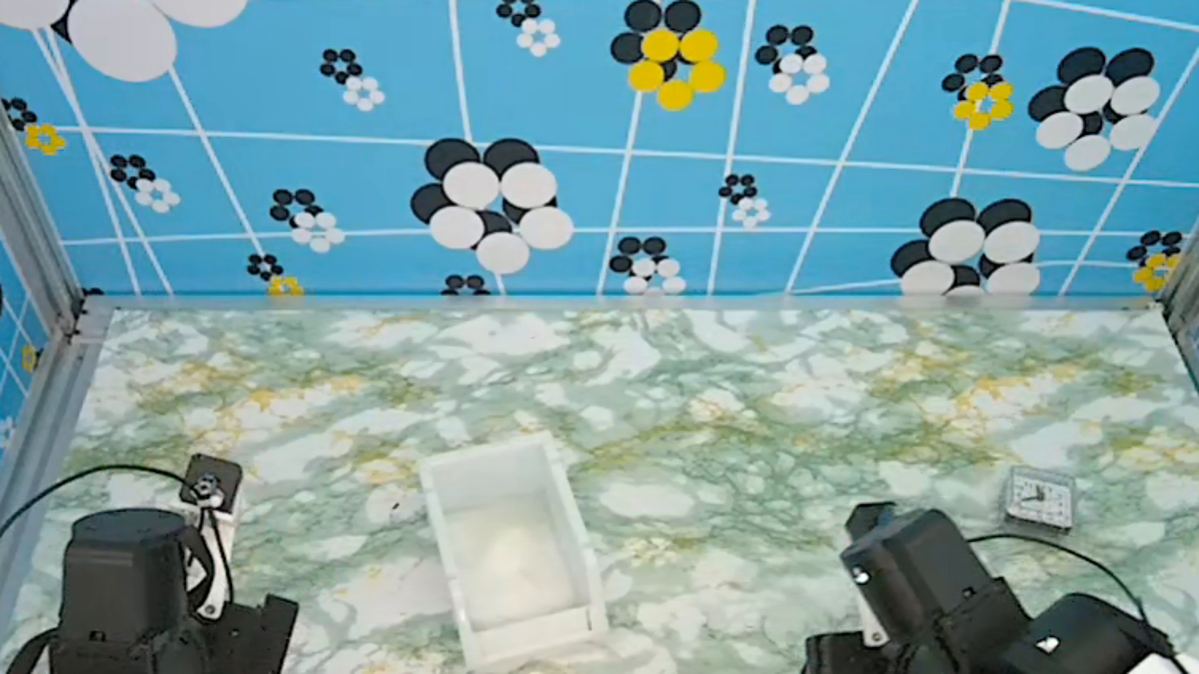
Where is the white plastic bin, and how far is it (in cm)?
(520, 563), 102.8 cm
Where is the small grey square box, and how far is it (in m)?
(1045, 499), 1.042 m
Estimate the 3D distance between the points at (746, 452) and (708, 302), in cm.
22.9
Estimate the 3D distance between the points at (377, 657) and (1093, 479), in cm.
67.0
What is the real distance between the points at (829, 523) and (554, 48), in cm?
49.4
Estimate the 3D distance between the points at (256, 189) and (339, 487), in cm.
31.6
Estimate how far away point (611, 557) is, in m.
1.034
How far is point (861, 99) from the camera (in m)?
1.084
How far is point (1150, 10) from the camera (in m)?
1.004
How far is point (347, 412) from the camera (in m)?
1.142
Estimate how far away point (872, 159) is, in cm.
113.5
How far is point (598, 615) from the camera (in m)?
0.949
